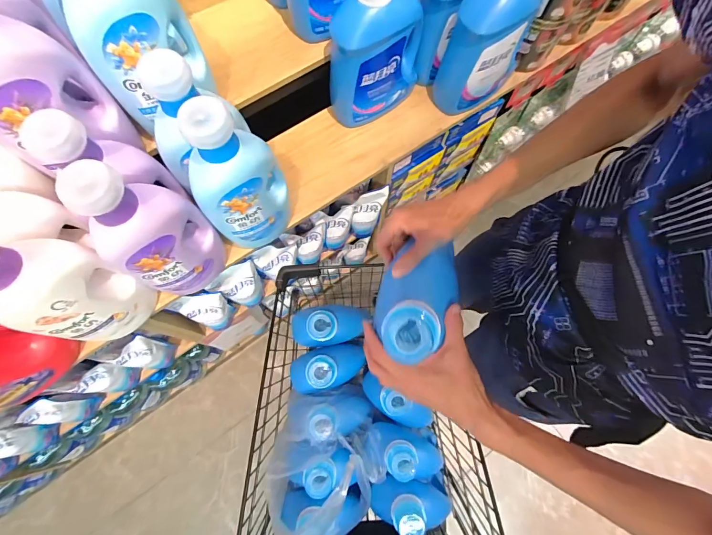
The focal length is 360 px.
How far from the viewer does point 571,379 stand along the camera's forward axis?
40.5 cm

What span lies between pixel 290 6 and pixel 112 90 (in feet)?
1.291

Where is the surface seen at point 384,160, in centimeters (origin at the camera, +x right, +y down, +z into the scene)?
(6.2, -23.0, 76.3)

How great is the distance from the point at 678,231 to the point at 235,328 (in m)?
1.019

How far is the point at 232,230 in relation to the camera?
2.021 feet

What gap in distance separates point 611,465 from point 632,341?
13.1 cm

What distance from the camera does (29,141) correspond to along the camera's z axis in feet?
1.365

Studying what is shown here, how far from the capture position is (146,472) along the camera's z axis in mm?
1265

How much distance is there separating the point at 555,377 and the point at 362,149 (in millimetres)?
574

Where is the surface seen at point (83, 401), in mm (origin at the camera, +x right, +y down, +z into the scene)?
(-651, 318, 848)

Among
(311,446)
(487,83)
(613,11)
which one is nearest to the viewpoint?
(311,446)

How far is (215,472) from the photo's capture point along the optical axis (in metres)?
1.277

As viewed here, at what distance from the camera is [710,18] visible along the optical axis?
26.1 cm

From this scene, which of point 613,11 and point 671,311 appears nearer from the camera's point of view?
point 671,311

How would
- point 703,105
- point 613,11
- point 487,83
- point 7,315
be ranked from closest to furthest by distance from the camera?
point 703,105 → point 7,315 → point 487,83 → point 613,11

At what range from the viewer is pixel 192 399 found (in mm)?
1331

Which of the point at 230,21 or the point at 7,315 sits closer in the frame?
the point at 7,315

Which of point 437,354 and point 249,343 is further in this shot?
point 249,343

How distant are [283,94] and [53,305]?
0.527 metres

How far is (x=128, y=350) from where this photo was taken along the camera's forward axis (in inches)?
31.58

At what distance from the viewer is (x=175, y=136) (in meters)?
0.514

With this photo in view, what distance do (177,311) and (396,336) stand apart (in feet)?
2.106

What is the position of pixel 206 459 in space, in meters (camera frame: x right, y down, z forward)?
(-0.540, 0.694, 1.287)
